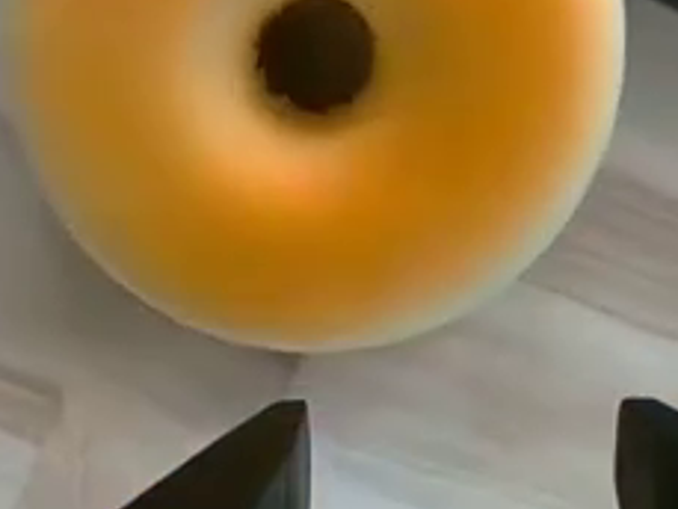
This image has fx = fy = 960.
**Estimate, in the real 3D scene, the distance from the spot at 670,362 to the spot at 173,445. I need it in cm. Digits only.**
8.5

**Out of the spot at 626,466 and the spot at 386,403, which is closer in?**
spot at 626,466

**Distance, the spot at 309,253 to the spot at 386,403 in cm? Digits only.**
4.6

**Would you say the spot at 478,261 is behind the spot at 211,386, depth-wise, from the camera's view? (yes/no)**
No

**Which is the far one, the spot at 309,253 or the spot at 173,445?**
spot at 173,445

